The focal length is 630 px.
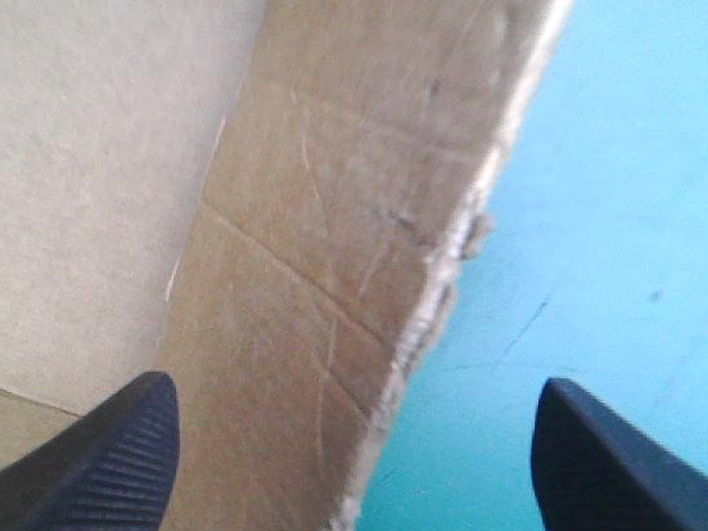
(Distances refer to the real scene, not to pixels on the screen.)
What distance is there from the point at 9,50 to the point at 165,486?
154mm

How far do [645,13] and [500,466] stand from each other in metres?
0.163

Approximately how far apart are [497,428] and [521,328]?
0.038 m

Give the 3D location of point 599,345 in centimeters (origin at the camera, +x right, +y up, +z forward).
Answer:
(8.8, -2.8, 22.9)

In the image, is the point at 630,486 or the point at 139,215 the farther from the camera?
the point at 139,215

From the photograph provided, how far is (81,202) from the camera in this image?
21.0 centimetres

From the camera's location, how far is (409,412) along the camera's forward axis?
0.760 ft

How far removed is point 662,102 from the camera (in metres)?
0.210

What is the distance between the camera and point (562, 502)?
10.9 centimetres

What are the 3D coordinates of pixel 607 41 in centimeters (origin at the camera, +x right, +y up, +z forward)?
(8.2, 7.2, 20.6)

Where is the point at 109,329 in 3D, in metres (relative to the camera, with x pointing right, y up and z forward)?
(-0.084, -0.022, 0.220)

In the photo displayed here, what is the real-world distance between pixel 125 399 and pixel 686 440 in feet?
0.692

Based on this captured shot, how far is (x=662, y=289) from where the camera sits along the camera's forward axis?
0.739ft

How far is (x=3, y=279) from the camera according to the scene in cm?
21.4

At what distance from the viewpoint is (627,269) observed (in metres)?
0.223

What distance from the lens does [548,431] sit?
0.114 m

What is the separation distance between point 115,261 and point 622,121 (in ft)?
0.577

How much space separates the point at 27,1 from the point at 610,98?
188 mm

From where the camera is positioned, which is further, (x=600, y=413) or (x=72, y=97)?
(x=72, y=97)

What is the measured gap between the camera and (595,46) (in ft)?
0.678
